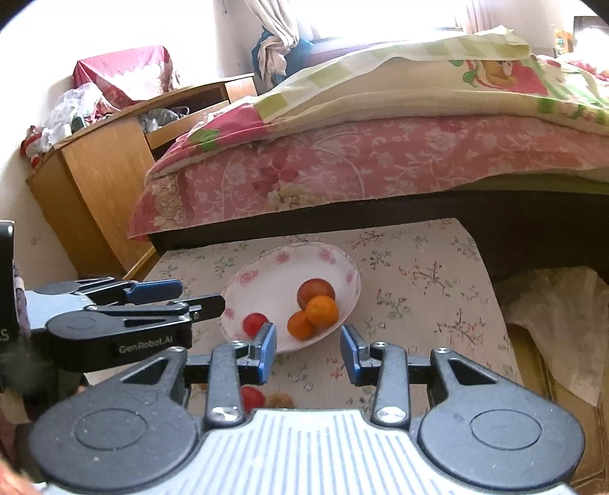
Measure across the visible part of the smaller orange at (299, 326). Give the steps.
True span ≈ 2.5 cm
Edge pixels: (290, 333), (309, 320)
Apparent span = √((309 - 290)² + (333 - 320)²) = 23 px
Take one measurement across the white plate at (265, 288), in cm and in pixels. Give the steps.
True span ≈ 17.7 cm
Edge pixels: (220, 322), (359, 273)
Apparent span = √((359 - 220)² + (322 - 273)²) = 147 px
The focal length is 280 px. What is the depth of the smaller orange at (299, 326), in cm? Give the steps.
Distance = focal length × true span / apparent span = 280 × 2.5 / 23 = 30.4 cm
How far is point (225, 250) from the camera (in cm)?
50.8
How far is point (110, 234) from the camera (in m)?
0.768
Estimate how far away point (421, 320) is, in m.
0.287
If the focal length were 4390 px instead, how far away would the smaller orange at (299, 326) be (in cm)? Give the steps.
Distance = focal length × true span / apparent span = 4390 × 2.5 / 23 = 477.2 cm
